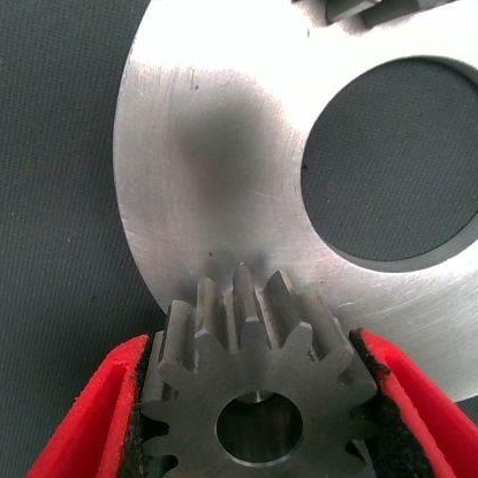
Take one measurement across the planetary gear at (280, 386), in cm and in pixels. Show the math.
Real size ≈ 4.0 cm
Endpoints: (144, 386), (376, 386)
Size in pixels = 376 − 144 = 232 px
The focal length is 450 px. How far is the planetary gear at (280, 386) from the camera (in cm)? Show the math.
Distance = focal length × real size ÷ size in pixels = 450 × 4.0 ÷ 232 = 7.8 cm
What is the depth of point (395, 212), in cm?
11.0
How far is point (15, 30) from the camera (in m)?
0.096
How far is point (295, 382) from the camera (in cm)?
7.4
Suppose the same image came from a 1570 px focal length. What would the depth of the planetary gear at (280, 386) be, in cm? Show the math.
Distance = focal length × real size ÷ size in pixels = 1570 × 4.0 ÷ 232 = 27.1 cm
